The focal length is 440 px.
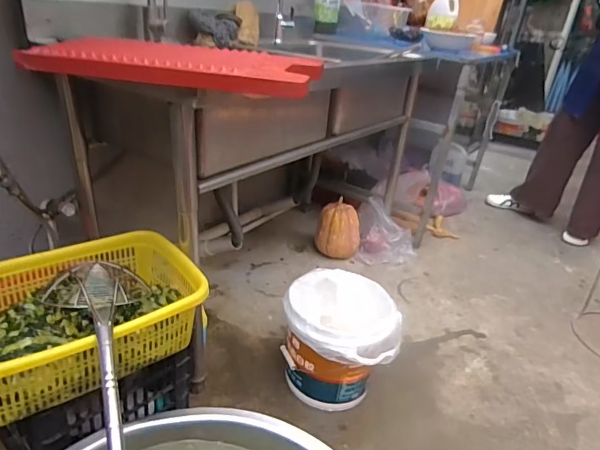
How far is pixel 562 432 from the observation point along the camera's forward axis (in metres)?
1.108

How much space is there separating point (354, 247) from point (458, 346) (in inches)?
20.63

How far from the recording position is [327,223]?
66.14 inches

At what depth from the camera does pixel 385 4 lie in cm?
194.1

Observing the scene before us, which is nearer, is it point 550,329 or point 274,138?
point 274,138

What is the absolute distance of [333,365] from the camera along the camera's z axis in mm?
1018

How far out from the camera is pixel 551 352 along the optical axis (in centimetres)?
135.2

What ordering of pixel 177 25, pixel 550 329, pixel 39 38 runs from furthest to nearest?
pixel 550 329 → pixel 177 25 → pixel 39 38

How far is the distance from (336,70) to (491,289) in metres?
0.988

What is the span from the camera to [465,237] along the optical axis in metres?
2.003

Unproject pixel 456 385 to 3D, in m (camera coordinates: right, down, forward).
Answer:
(0.420, 0.433, 1.204)

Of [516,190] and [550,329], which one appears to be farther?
[516,190]

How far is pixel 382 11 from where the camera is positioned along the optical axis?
1913mm

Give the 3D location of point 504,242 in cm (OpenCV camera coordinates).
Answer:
(90.7, 7.7, 200.0)

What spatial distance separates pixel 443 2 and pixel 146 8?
1436mm

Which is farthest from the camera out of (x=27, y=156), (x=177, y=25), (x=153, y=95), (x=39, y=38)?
(x=177, y=25)

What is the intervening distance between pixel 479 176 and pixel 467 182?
252 millimetres

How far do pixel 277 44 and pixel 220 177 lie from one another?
2.701ft

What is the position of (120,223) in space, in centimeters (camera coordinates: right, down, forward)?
(-55.5, -0.3, 133.8)

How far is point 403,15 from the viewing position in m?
2.060

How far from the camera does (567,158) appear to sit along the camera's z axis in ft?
6.715

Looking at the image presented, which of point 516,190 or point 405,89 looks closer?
point 405,89

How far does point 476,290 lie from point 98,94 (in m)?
1.383
